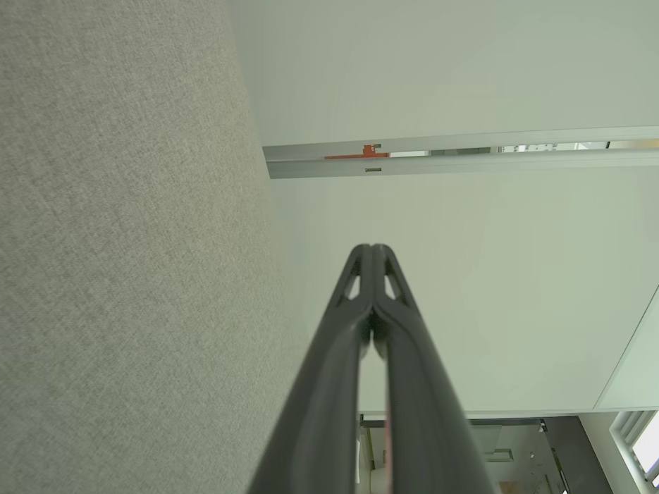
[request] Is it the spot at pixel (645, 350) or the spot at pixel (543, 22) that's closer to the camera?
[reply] The spot at pixel (543, 22)
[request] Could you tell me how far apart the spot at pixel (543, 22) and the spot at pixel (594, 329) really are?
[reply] 83.5 centimeters
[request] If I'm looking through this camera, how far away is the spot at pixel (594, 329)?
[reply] 92.5 centimeters
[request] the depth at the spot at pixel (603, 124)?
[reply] 61.4 centimeters
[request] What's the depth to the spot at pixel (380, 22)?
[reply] 58.3 centimeters
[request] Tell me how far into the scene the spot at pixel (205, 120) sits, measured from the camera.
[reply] 28.4 centimeters
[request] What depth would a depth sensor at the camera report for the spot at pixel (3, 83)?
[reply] 14.0 centimeters
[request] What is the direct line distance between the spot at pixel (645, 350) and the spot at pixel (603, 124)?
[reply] 74.2 centimeters
